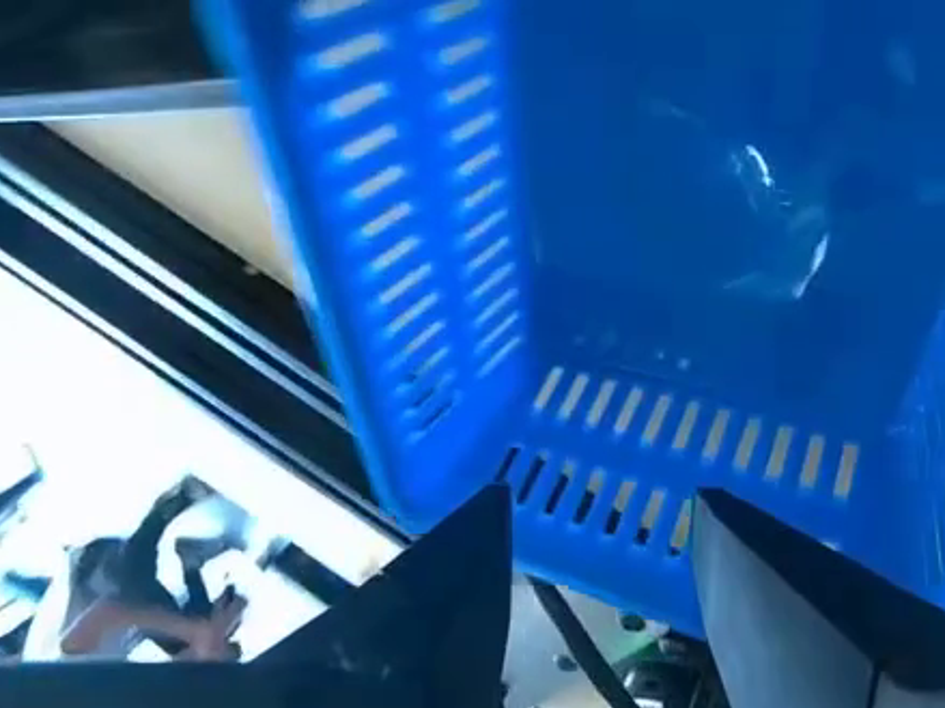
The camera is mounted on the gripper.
- the blue basket at x=707, y=237 fingertip range: 88 mm
